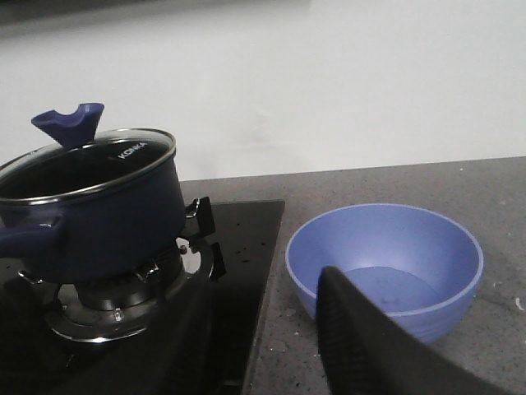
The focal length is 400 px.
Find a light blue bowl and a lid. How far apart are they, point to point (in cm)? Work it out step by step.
Light blue bowl: at (415, 261), depth ≈ 37.9 cm
Lid: at (28, 180), depth ≈ 34.7 cm
Difference in the image plane ≈ 35.1 cm
Depth difference = 37.9 - 34.7 = 3.2 cm
Total distance = √(difference in the image plane² + depth difference²) = √(35.1² + 3.2²) = 35.2 cm
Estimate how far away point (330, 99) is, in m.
0.611
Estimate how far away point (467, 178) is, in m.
0.556
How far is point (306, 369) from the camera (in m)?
0.318
